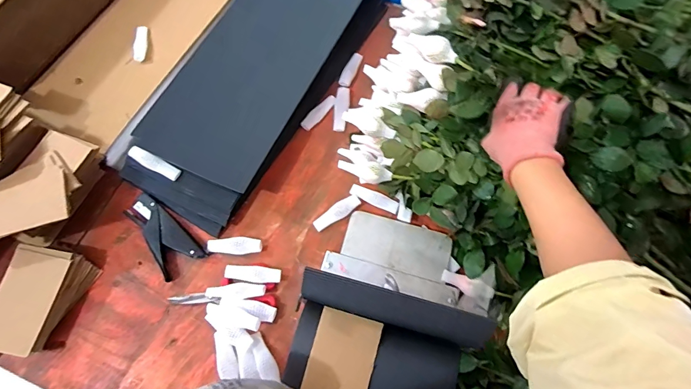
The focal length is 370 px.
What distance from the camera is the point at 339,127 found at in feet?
2.350

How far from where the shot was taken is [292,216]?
65.4 centimetres

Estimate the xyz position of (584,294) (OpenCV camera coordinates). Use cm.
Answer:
(19.5, 8.1, 30.5)

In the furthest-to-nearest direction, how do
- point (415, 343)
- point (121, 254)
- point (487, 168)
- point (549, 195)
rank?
1. point (121, 254)
2. point (487, 168)
3. point (415, 343)
4. point (549, 195)

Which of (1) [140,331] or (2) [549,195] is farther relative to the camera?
(1) [140,331]

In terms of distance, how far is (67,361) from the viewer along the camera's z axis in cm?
57.1

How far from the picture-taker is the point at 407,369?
0.467 m

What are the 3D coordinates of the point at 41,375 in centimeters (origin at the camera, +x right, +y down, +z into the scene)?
(-45.9, 27.4, 56.3)

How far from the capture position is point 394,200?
0.665 metres

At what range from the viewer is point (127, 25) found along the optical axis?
0.765 meters

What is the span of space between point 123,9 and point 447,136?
2.368ft

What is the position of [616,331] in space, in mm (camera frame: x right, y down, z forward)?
(198, 100, 273)

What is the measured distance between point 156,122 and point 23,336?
0.375 m

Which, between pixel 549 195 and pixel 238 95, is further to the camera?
pixel 238 95

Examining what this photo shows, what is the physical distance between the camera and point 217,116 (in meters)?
0.672

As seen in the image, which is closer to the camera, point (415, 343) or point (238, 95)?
point (415, 343)

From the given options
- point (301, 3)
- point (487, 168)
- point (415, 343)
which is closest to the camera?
point (415, 343)

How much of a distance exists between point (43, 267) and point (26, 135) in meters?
0.216

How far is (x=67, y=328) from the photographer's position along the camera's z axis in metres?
0.587

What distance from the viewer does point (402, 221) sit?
62.9 cm

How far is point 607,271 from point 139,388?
2.055ft

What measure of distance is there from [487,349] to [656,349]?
0.273 m

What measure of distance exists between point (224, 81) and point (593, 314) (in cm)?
64.7
